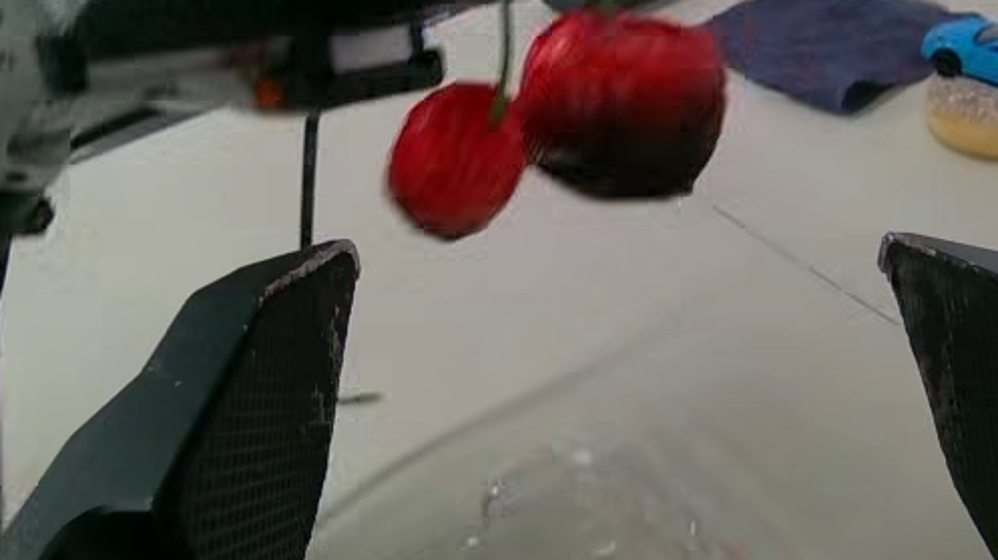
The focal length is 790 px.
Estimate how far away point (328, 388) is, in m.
0.088
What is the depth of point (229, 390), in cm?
6.5
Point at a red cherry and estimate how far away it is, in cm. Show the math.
Pixel: (456, 167)
Endpoints: (403, 131), (514, 186)
Apparent span = sqrt((514 - 403)^2 + (186 - 131)^2) = 124 px
True span ≈ 2.2 cm
Depth = focal length * true span / apparent span = 790 * 2.2 / 124 = 14.0 cm
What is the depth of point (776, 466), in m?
0.315
